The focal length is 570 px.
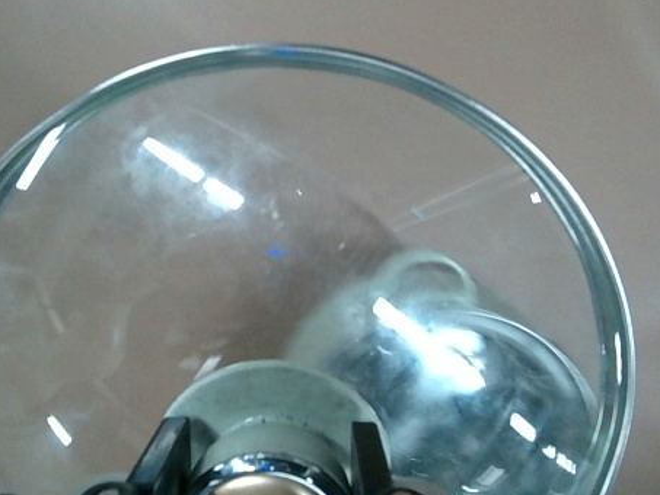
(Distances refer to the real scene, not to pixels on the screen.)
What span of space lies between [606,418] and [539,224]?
28.5 cm

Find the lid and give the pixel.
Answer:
(197, 222)

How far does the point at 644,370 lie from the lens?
21.50 inches

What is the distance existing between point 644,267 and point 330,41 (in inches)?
13.84

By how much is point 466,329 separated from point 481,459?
0.05 meters

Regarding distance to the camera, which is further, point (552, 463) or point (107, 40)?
point (107, 40)

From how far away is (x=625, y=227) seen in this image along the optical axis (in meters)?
0.52

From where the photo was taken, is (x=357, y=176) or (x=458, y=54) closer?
(x=357, y=176)

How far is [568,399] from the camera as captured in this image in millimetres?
215

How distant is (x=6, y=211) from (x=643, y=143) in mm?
510

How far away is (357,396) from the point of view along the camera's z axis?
15.9 cm

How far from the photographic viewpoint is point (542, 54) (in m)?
0.49

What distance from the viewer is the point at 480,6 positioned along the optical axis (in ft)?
1.59

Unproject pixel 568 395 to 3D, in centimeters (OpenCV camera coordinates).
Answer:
(9.0, 5.6, 21.5)

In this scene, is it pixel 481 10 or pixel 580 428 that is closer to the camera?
pixel 580 428

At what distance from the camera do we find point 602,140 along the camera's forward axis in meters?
0.51

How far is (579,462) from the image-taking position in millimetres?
205

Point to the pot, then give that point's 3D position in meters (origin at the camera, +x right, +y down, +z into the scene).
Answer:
(474,389), at (0.061, 0.061, 0.242)

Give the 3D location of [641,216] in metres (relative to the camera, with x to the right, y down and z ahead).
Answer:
(0.281, -0.028, 0.521)
